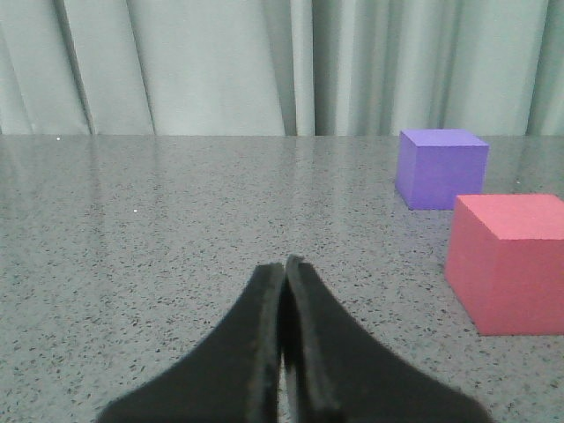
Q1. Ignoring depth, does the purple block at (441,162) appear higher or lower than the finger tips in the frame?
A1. In the frame, the purple block at (441,162) appears higher than the finger tips.

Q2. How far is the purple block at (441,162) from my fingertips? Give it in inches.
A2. Distance is 11.8in.

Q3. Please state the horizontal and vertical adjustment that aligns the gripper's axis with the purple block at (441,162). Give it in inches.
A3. It's 5.5in right and 1.4in down.

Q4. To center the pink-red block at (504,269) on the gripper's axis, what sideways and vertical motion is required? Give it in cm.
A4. Go 11.5cm right and 4.3cm down.

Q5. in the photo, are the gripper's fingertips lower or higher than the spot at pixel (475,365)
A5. In the photo, the gripper's fingertips appear higher than the spot at pixel (475,365).

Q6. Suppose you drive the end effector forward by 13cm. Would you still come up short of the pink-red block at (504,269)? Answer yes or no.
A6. no

